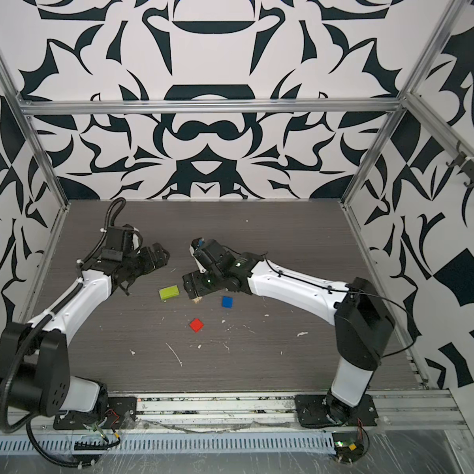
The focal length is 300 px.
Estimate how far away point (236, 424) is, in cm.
74.3
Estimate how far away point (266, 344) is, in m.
0.874
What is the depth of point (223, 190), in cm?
125.1
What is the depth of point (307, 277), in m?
0.548
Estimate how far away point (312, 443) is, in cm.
71.5
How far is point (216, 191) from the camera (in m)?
1.250
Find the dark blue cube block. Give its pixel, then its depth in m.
(228, 302), 0.949 m
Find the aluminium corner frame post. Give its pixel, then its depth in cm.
(53, 176), 116.8 cm
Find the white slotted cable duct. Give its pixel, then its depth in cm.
(252, 442), 71.6 cm
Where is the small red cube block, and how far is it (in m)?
(196, 325), 0.896 m
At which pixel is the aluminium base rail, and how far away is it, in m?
(163, 412), 0.765 m
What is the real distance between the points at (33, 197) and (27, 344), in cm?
79.7
